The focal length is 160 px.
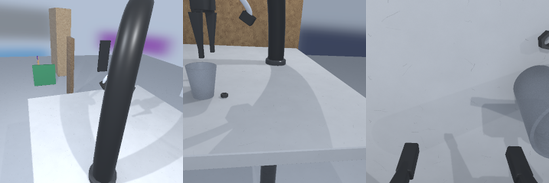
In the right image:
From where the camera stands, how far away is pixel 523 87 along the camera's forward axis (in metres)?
0.170

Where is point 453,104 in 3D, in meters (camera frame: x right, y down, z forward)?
(-0.006, 0.018, 0.212)

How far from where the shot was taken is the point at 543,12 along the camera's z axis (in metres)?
0.164

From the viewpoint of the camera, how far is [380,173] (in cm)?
28.1

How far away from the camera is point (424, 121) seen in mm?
225

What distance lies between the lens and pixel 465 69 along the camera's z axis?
190 millimetres

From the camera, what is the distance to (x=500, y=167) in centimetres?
27.5

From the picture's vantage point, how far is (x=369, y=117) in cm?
22.0

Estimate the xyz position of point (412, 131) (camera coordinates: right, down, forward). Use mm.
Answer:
(-66, 59, 234)

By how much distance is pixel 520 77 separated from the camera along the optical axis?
18.8 cm

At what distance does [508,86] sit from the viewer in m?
0.201

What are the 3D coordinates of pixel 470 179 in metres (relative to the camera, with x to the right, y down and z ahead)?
(0.022, 0.163, 0.293)
